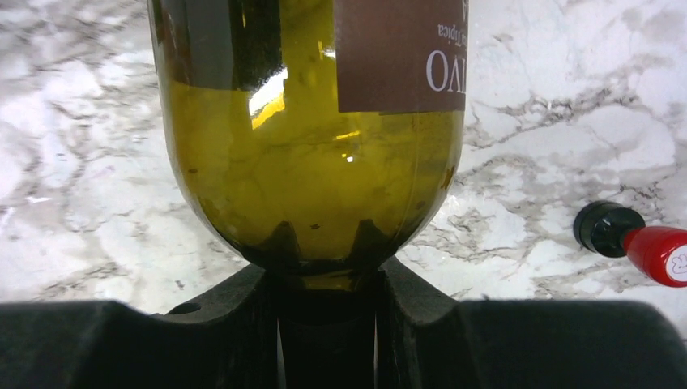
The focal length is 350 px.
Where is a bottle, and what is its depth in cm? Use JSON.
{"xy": [313, 85], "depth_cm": 7.2}
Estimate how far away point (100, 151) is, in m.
0.266
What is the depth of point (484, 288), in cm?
28.8
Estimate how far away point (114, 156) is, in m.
0.267
